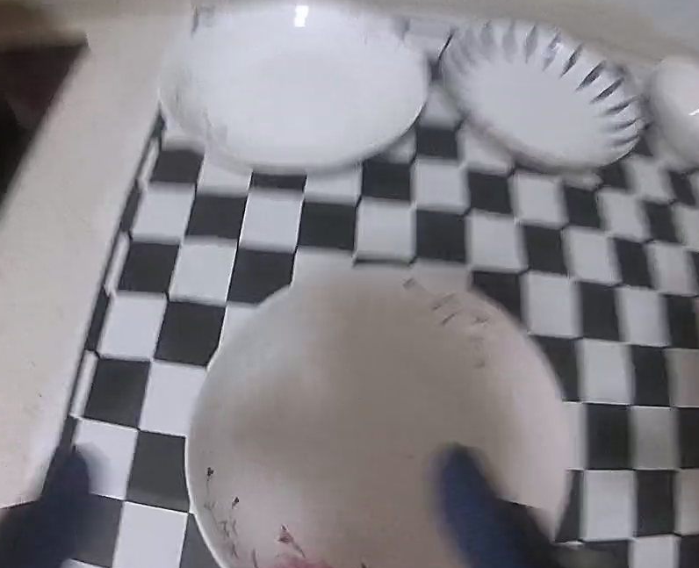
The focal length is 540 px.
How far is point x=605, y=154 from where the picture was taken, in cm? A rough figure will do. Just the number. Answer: 38
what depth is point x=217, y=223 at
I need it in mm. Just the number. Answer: 335
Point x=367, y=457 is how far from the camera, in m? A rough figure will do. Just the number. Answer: 0.28
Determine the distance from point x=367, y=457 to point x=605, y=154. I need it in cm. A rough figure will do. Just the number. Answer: 28
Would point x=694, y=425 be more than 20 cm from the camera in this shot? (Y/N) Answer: Y
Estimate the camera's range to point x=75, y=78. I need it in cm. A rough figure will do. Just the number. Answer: 39
